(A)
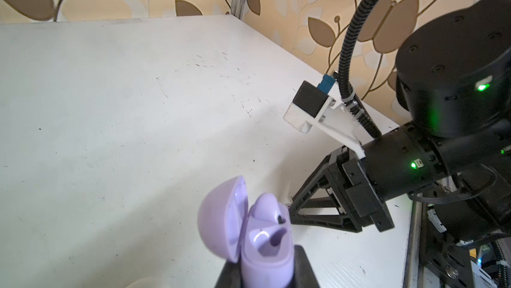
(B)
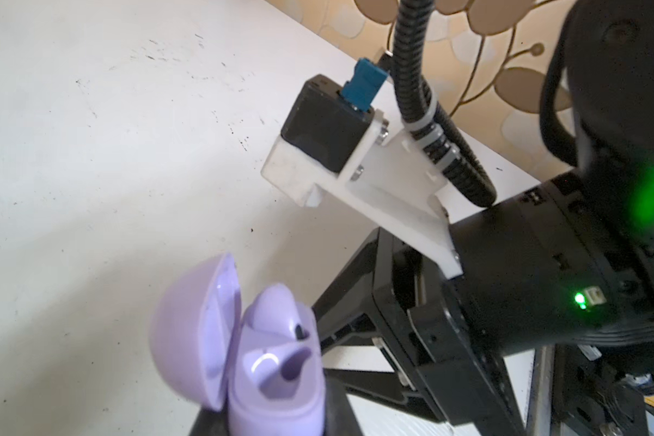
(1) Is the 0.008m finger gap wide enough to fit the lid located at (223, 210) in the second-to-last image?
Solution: No
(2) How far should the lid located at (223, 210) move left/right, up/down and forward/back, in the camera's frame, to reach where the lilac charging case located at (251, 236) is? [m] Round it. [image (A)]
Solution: right: 0.01; down: 0.01; forward: 0.00
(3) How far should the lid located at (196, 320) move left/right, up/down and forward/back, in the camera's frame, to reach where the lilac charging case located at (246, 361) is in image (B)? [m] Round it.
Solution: right: 0.01; down: 0.01; forward: 0.00
